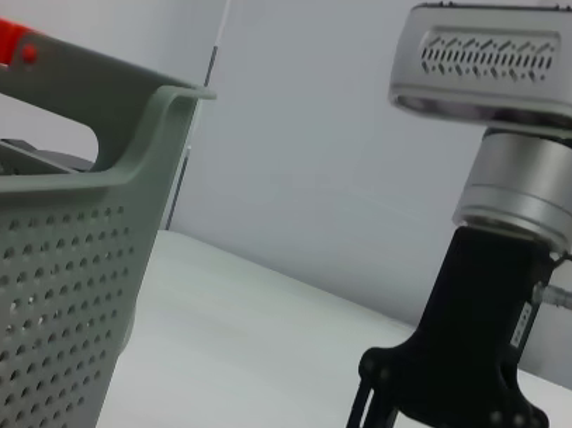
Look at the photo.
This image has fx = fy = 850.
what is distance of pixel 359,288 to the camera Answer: About 906 millimetres
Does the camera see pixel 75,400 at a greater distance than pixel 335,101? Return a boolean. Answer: False
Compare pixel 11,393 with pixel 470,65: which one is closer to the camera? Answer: Pixel 11,393
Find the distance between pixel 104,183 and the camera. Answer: About 312 millimetres
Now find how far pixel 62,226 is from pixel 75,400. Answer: About 99 millimetres
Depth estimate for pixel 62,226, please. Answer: About 308 millimetres
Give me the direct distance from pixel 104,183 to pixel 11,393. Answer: About 86 millimetres
